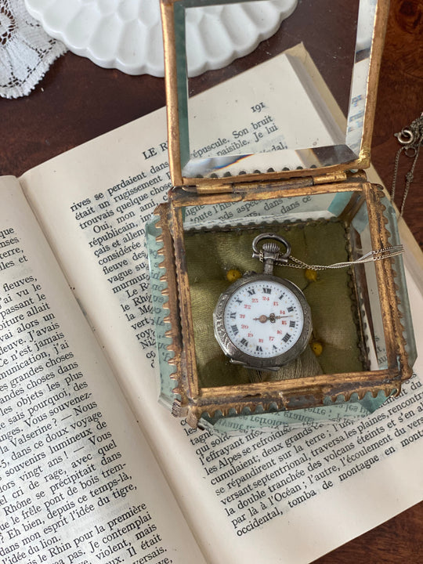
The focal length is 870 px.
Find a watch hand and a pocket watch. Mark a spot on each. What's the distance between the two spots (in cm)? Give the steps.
Watch hand: pixel (269, 318), depth ≈ 27.6 cm
Pocket watch: pixel (263, 312), depth ≈ 27.6 cm
Offset across the image ≈ 0.3 cm
Depth offset = 27.6 - 27.6 = 0.0 cm
Distance = √(offset across the image² + depth offset²) = √(0.3² + 0.0²) = 0.3 cm
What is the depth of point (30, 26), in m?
0.318
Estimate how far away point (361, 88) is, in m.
0.266
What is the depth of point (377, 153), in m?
0.321
